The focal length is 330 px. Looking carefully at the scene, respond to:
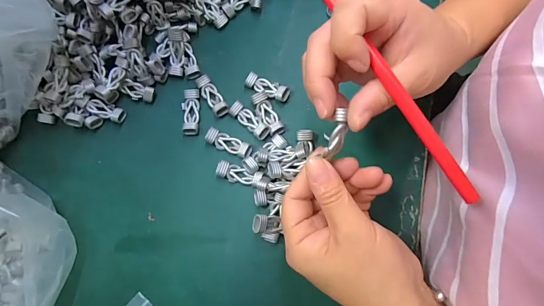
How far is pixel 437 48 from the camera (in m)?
0.20

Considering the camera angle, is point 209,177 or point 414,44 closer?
point 414,44

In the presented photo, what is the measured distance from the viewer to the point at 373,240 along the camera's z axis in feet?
0.63

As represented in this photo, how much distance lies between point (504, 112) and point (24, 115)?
0.40m

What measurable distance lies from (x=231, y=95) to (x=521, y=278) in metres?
0.26

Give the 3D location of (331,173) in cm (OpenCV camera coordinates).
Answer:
(3.8, 1.3, 20.9)

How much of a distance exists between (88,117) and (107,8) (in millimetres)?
103

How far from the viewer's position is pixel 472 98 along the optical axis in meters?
0.23

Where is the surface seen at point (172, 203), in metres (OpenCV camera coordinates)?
(-0.093, 0.047, 0.309)

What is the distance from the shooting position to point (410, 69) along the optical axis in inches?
7.96

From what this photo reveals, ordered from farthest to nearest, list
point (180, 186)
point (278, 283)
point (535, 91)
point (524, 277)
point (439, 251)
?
point (180, 186)
point (278, 283)
point (439, 251)
point (535, 91)
point (524, 277)

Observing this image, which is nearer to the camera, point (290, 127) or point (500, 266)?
point (500, 266)

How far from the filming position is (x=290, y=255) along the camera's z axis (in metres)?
0.22

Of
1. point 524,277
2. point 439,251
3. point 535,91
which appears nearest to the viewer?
point 524,277

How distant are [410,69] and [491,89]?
2.27 inches

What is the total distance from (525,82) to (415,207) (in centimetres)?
14.0

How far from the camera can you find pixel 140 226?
0.995 ft

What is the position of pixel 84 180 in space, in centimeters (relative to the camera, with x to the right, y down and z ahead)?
(-17.9, 2.6, 31.7)

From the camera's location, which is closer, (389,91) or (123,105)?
(389,91)

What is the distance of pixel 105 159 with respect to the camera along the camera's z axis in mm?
319

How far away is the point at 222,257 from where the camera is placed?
292mm

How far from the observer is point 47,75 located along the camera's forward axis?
0.32 meters

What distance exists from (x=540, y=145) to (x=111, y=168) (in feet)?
1.08
